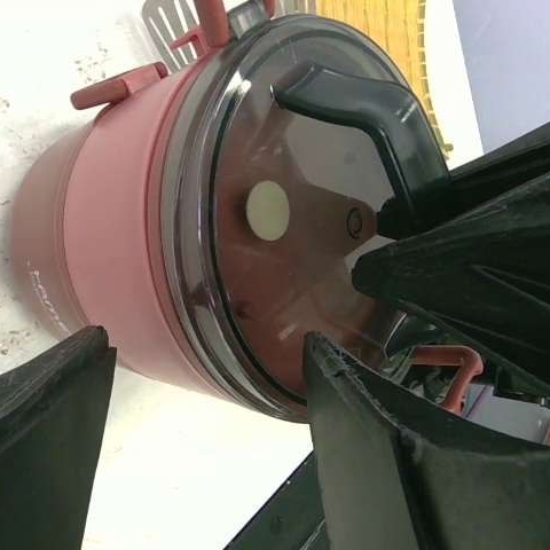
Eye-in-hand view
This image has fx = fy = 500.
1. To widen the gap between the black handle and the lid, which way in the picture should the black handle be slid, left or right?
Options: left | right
right
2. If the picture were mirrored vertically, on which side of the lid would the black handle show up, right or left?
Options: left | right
right
